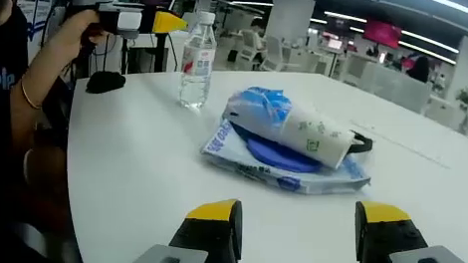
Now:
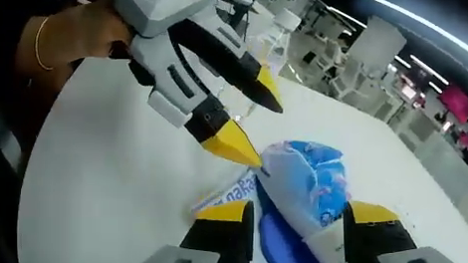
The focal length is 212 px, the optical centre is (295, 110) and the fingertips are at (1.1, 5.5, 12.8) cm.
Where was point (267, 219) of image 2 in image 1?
[250, 141]
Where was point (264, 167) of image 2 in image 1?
[232, 112]
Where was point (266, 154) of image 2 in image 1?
[229, 105]
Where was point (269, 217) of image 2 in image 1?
[251, 140]
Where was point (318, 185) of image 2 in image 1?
[270, 103]
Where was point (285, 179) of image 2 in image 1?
[249, 110]
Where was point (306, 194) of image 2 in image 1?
[266, 111]
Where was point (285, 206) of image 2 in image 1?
[257, 127]
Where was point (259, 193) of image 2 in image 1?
[236, 130]
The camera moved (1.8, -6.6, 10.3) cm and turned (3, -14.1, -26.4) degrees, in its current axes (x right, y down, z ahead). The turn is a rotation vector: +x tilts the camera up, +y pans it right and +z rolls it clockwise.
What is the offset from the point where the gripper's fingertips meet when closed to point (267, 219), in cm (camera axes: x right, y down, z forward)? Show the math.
Match in image 1: (250, 141)
Lens distortion: too large to triangulate
Depth by eye ≈ 18.6 cm
Right of the camera ≈ -2.8 cm
Down from the camera ≈ 10.7 cm
Offset = (right, down, depth) − fingertips = (-2.8, 10.7, 18.6) − (1.1, 5.5, 12.8) = (-3.9, 5.2, 5.8) cm
Would closing now pinch that exact spot? no
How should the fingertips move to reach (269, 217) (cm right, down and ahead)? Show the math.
Match in image 1: (251, 140)
Lens distortion: too large to triangulate
Depth by eye ≈ 19.0 cm
Right of the camera ≈ -2.6 cm
Down from the camera ≈ 10.7 cm
Offset = (right, down, depth) − fingertips = (-2.6, 10.7, 19.0) − (1.1, 5.5, 12.8) = (-3.7, 5.2, 6.2) cm
Would closing now pinch that exact spot? no
